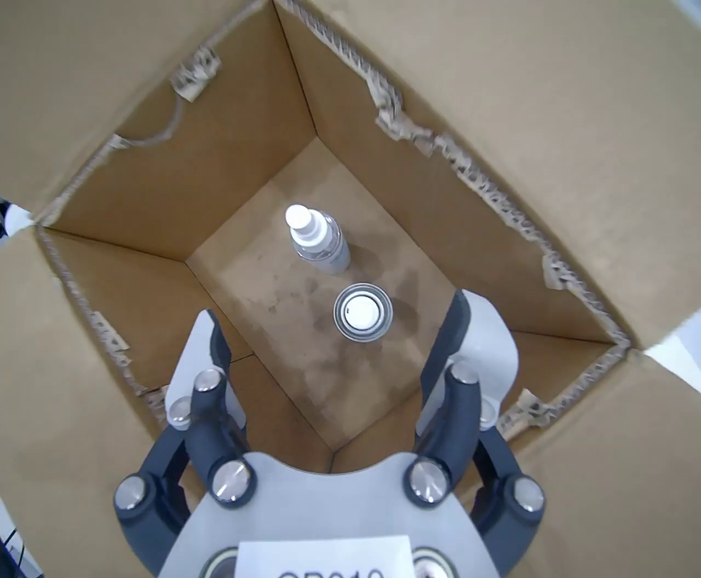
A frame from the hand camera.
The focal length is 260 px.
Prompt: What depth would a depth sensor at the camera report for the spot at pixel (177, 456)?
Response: around 8.0 centimetres

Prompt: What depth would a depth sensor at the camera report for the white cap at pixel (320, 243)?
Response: around 18.4 centimetres

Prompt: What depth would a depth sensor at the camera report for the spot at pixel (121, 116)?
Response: around 16.0 centimetres

